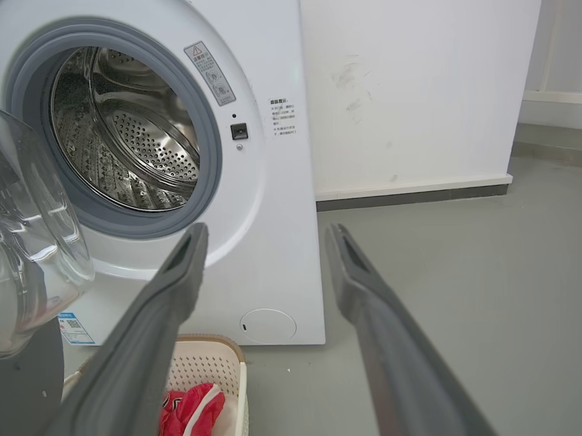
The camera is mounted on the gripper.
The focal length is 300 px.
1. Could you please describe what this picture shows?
A gripper with two dark fingers is in front of an open front-loading washing machine, with a basket holding some fabric on the grey floor below.
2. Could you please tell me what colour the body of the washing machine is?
The body of the washing machine is white.
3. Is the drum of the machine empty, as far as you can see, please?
Yes, it looks empty.
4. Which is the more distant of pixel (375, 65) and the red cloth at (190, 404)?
Pixel (375, 65)
